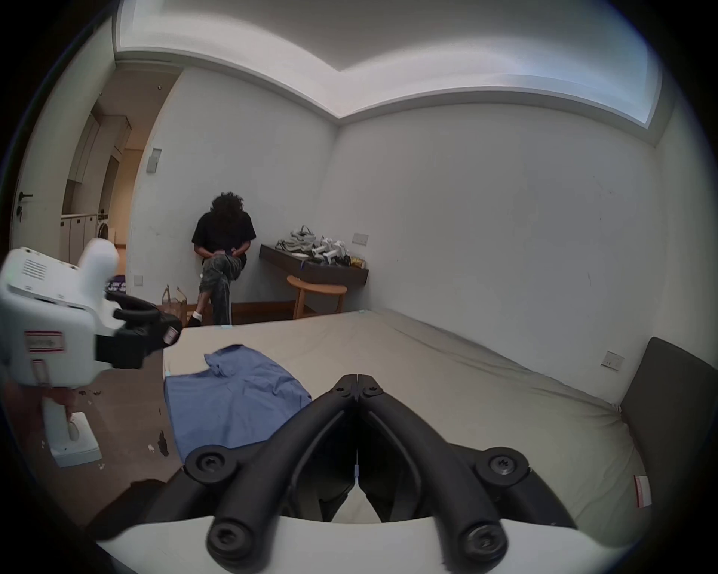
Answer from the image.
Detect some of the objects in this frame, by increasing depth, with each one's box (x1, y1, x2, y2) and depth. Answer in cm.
1. blue shirt: [165, 345, 311, 463], 48.0 cm
2. wooden stool: [287, 275, 347, 319], 133.3 cm
3. dark wooden desk: [259, 244, 368, 287], 144.0 cm

